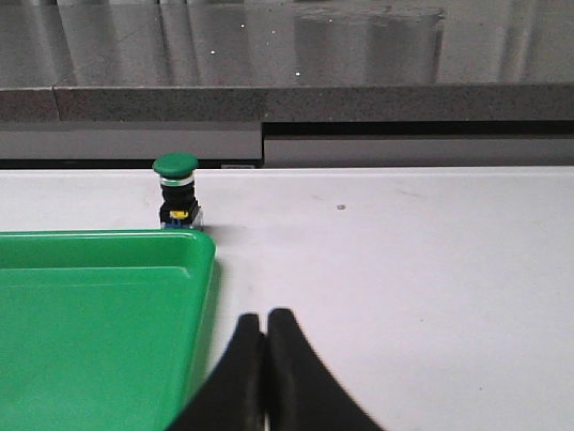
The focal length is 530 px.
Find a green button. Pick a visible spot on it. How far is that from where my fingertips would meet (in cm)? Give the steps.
Where the fingertips would meet: pixel (275, 352), depth ≈ 11.7 cm
Green button: pixel (175, 166), depth ≈ 43.7 cm
Ahead = object depth - fingertip depth = 43.7 - 11.7 = 32.0 cm
Right of the fingertips ≈ -7.4 cm
Down from the fingertips ≈ -6.7 cm
Straight-line distance = sqrt(ahead^2 + right^2 + down^2) = sqrt(32.0^2 + (-7.4)^2 + (-6.7)^2) = 33.5 cm
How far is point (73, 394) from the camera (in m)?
0.328
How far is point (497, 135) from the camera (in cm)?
58.9
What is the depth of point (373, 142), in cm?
59.7
